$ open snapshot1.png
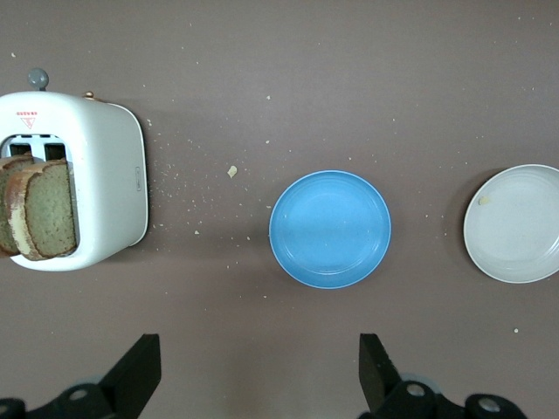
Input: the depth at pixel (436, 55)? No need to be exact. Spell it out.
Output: Fifty-three centimetres
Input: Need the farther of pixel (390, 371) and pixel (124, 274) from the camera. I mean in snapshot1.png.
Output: Pixel (124, 274)
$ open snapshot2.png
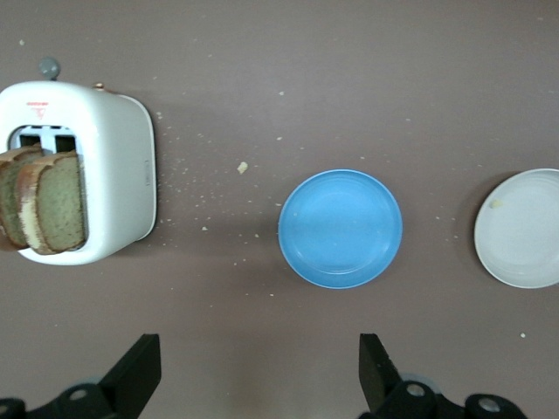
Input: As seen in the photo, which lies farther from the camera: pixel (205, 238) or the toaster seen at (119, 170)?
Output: Pixel (205, 238)
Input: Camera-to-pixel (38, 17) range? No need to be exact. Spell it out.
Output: Fifty-two centimetres
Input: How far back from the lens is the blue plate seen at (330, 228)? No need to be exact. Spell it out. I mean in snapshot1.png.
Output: Fifty-seven centimetres
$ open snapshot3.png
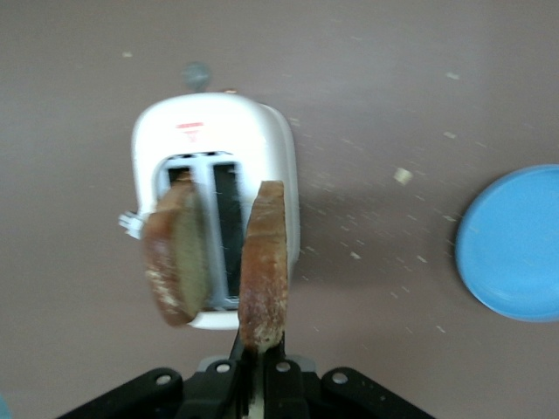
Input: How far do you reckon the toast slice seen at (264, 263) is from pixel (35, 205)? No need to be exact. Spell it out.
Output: Fifty centimetres
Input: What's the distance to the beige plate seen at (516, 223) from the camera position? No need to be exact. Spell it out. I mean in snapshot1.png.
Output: Fifty-five centimetres
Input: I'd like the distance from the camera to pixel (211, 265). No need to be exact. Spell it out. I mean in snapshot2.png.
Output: Fifty-nine centimetres
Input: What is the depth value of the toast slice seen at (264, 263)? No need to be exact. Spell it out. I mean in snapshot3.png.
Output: Fourteen centimetres
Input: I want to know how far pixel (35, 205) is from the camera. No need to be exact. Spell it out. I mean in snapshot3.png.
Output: Forty-nine centimetres
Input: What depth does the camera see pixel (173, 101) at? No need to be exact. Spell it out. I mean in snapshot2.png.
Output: Fifty-four centimetres
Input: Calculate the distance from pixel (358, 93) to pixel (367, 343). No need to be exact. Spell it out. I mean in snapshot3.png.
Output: Thirty-five centimetres
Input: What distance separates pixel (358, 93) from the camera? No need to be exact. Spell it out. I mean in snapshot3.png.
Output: Forty-two centimetres
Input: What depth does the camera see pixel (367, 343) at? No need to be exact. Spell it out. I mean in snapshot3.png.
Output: Forty-nine centimetres
